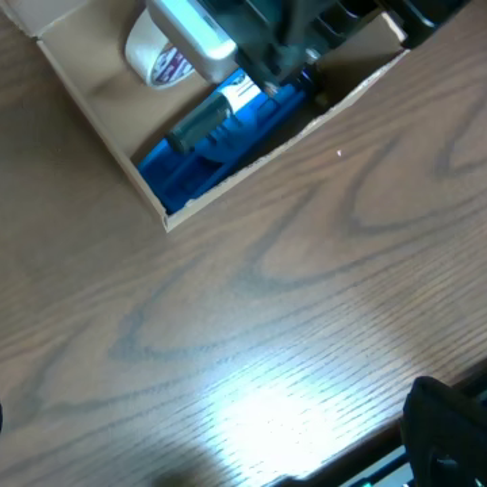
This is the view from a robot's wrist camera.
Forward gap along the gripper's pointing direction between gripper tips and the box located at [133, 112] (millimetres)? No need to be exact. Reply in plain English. The fingertips would draw level with the box after a forward move of 303 mm.
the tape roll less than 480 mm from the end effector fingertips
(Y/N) Y
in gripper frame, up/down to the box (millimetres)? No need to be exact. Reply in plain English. According to the wrist camera, the box sits relative to the claw's center line at 10 mm up.
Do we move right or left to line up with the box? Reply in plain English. With respect to the fingers, the box is located on the left.
